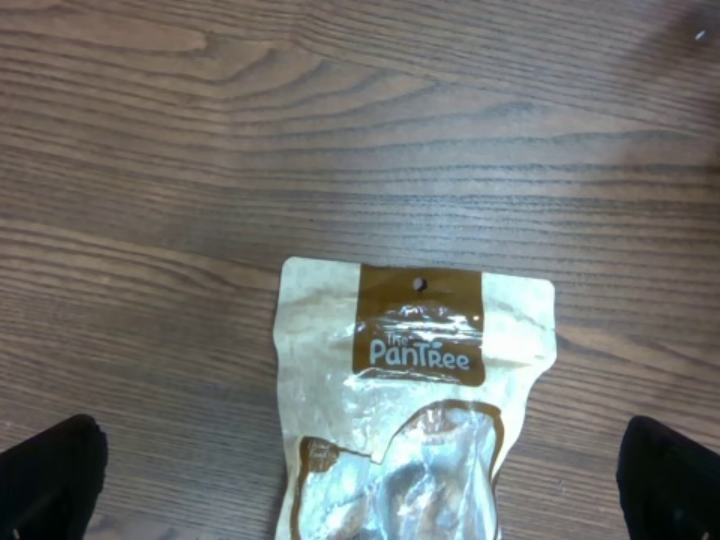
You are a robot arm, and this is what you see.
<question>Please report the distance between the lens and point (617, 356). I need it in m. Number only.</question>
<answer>0.285</answer>
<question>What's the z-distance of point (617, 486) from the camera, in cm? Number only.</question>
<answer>8.8</answer>
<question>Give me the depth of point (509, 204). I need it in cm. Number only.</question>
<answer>27.7</answer>
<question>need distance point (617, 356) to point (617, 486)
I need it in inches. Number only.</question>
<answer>8.8</answer>
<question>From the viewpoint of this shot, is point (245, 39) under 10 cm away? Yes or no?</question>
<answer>No</answer>
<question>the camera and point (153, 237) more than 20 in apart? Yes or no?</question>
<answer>No</answer>
